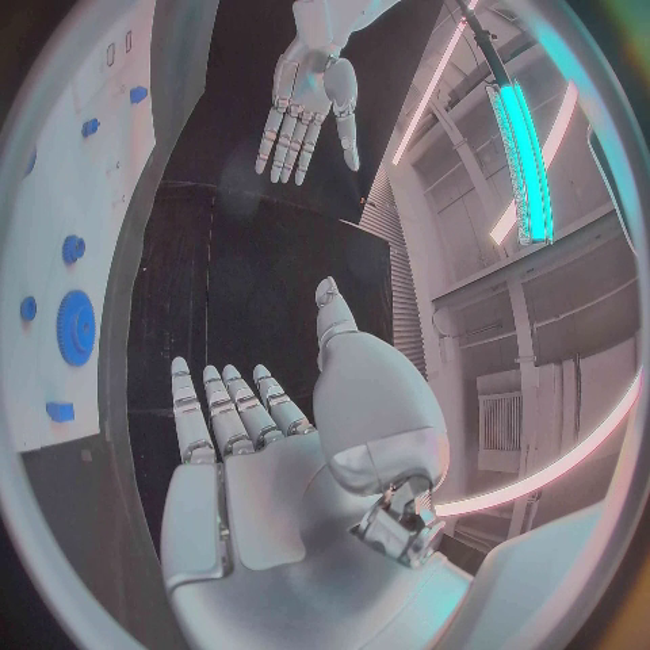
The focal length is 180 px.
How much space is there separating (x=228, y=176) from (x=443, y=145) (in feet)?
8.620

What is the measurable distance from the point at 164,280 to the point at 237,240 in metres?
0.334

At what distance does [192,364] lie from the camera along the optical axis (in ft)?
1.921

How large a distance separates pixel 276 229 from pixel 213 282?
353mm

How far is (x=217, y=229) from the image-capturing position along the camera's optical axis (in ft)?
2.184

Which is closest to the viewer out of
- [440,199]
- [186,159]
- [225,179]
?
[186,159]

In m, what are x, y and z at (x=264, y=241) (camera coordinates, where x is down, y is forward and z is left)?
(-0.302, 0.775, 0.247)

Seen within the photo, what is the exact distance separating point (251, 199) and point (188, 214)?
289 mm

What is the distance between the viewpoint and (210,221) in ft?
2.138

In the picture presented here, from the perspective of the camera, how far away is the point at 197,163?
531 millimetres

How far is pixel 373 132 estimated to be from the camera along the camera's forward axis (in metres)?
0.779

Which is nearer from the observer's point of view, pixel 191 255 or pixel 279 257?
pixel 191 255

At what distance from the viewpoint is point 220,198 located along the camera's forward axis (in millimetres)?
667

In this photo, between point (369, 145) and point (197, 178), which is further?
point (369, 145)

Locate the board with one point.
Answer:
(49, 229)

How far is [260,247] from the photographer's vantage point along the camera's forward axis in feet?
2.504

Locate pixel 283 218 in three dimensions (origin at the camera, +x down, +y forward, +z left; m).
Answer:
(-0.417, 0.828, 0.174)

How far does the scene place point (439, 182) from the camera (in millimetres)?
1927
